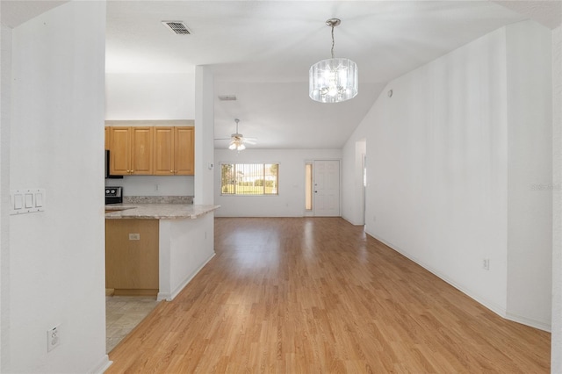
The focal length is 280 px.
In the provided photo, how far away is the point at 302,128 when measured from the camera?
25.1 ft

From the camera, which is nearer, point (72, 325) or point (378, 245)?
point (72, 325)

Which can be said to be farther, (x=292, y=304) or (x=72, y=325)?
(x=292, y=304)

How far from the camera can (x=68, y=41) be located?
4.83 feet

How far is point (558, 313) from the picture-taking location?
1103 mm

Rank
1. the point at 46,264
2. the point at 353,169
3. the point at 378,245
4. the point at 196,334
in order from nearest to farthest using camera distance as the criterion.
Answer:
the point at 46,264
the point at 196,334
the point at 378,245
the point at 353,169

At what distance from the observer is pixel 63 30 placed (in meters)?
1.45

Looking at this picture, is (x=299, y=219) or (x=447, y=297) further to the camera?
(x=299, y=219)

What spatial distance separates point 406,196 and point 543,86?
7.67 feet

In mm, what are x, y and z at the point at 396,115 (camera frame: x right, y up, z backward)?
(2001, 1240, -4789)

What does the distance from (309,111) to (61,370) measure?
6193 mm

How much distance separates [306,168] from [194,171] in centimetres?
601

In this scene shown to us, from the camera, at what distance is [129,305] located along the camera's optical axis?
2.72 meters

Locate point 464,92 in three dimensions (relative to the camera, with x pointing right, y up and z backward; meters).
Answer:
(2.04, 1.05, -3.07)

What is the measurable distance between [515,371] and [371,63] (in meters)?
3.72

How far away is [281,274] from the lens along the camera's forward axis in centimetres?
360

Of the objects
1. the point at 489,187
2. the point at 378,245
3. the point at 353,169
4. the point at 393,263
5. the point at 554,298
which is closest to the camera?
the point at 554,298

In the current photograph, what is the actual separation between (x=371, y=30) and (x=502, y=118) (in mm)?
1560

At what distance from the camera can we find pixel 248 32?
9.84 feet

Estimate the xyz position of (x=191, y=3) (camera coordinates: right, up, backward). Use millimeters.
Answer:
(-792, 1634, -2455)

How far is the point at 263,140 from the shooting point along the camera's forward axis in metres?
8.56

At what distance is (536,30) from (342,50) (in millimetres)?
1858

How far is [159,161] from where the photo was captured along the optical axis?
438 cm
